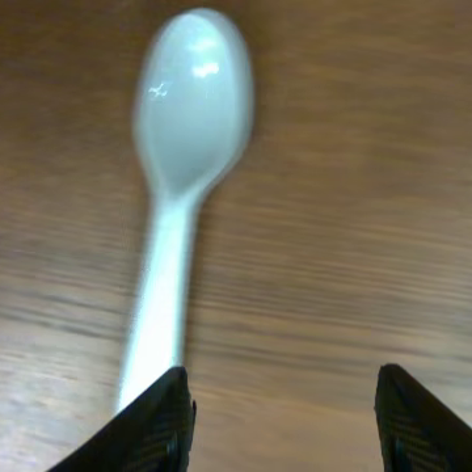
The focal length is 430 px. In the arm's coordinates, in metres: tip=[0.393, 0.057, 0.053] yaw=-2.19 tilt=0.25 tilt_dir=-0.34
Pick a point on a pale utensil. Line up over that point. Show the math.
Pale utensil: at (196, 89)
Going straight down, the gripper lands at: (299, 293)
Gap right in the picture ≈ -0.034 m
Gap up in the picture ≈ 0.070 m
Picture right, in the arm's axes = (cos(yaw), sin(yaw)) = (cos(-2.19), sin(-2.19)) = (-0.580, -0.814)
Picture up, in the arm's axes = (-sin(yaw), cos(yaw)) = (0.814, -0.580)
Move = gap right × picture right + gap up × picture up = -0.034 × (-0.580, -0.814) + 0.070 × (0.814, -0.580) = (0.077, -0.013) m
New position = tip + move = (0.393, 0.057) + (0.077, -0.013) = (0.470, 0.044) m
Length of the move = √(0.077² + (-0.013)²) = 0.078 m
Lined up before moving (within 0.02 m)? 0.078 ≥ 0.02, so no
